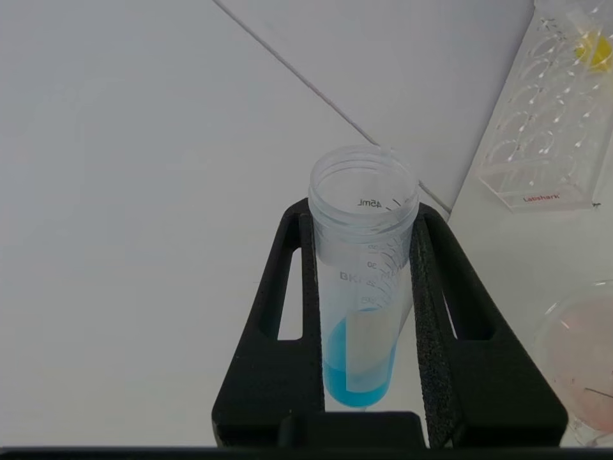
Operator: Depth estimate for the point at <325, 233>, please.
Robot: 4.6 inches
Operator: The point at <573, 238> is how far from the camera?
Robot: 14.3 inches
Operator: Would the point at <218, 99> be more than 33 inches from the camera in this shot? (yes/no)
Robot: No
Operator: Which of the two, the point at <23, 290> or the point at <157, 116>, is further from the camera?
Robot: The point at <157, 116>
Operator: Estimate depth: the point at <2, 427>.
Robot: 12.0 inches
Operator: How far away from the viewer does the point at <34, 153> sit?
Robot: 12.6 inches
